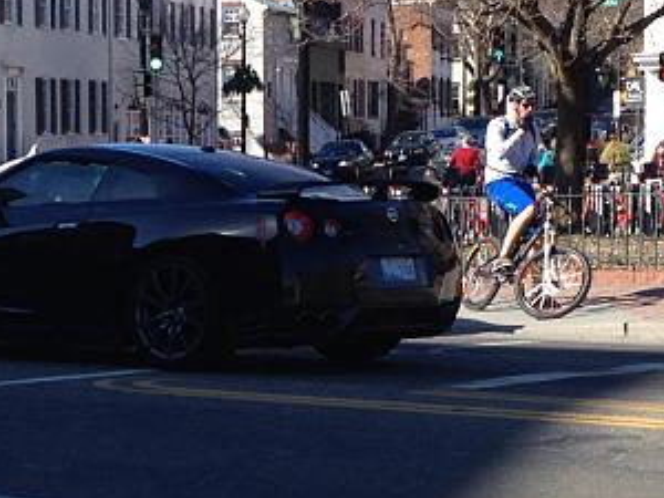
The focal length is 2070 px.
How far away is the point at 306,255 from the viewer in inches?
528

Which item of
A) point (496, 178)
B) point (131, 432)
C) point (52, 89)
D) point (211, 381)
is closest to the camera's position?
point (131, 432)

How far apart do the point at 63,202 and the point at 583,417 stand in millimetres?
4449

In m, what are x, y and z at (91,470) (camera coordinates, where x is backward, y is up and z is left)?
(-9.69, -1.05, 1.13)

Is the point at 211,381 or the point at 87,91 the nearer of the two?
the point at 211,381

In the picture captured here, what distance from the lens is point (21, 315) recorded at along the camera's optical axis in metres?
14.2

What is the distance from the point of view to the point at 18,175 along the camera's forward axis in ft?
47.7

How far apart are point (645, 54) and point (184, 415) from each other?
45583 mm

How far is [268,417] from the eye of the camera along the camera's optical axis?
11.5 meters

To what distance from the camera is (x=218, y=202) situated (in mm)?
13642

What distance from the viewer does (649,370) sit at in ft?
47.0

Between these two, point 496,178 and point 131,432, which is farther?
point 496,178

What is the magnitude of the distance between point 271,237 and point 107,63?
57.2 meters

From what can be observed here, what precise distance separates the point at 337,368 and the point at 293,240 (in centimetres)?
118

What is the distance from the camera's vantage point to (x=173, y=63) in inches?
2912

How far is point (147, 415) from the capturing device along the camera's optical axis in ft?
37.7

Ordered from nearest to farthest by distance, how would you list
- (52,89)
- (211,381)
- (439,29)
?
(211,381) → (439,29) → (52,89)

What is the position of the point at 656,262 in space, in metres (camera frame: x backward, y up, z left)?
(-23.13, -0.15, -3.57)

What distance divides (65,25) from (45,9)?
216 centimetres

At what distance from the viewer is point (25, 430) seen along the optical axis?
10892 millimetres

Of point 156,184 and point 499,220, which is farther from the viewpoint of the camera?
point 499,220

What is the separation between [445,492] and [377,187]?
18.5ft

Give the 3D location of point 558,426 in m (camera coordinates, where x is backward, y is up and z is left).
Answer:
(-11.19, -0.95, -1.22)
